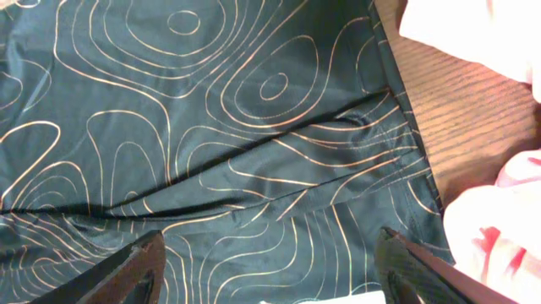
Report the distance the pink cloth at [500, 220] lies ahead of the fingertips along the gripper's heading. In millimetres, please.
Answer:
65 millimetres.
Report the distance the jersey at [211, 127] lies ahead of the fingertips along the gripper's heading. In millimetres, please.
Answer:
148 millimetres.
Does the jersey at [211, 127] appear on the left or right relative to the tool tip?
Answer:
Left.
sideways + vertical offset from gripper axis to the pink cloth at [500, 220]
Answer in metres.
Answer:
Right: 0.144 metres and down: 0.039 metres.
